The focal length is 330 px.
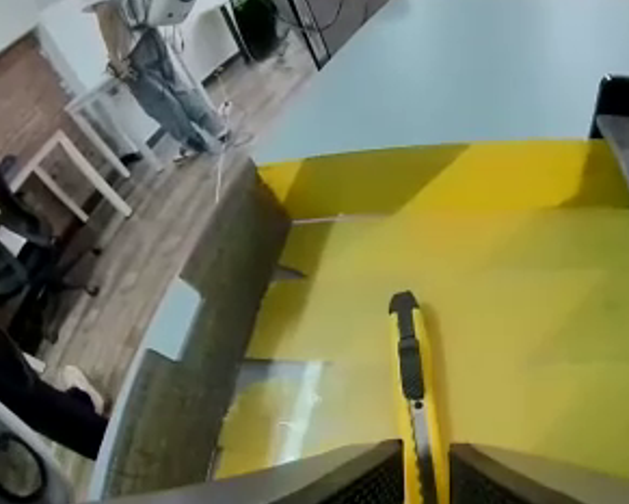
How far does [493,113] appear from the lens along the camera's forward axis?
9.18 inches

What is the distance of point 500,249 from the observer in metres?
0.15

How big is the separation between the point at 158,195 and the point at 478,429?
251.2 centimetres

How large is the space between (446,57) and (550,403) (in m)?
0.38

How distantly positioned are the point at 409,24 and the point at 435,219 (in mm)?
434

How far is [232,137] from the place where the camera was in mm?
2410

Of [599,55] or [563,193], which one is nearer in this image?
[563,193]

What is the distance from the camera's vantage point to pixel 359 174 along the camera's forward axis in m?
0.18

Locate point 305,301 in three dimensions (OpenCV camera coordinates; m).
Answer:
(-0.005, 0.027, 0.184)

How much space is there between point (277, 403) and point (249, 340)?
0.04 m

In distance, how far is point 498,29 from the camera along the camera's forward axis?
0.35 m

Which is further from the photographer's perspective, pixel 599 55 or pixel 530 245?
pixel 599 55

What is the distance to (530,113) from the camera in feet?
0.71

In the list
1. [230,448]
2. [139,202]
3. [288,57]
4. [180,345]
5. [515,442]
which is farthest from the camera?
[288,57]

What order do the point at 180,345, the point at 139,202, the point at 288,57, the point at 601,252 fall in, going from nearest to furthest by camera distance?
the point at 601,252 < the point at 180,345 < the point at 139,202 < the point at 288,57

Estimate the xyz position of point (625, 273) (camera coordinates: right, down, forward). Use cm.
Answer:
(14.6, 0.8, 10.9)

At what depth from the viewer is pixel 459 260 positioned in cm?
15.6

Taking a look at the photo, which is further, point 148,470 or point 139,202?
point 139,202

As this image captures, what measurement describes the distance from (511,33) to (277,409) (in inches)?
19.08

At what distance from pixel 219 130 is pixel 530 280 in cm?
259.6

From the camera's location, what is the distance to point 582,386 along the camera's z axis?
0.10 m

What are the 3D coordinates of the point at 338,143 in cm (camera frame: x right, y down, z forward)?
(1.7, -9.2, 27.8)

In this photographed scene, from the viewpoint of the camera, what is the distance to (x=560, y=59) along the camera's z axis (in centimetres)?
26.0
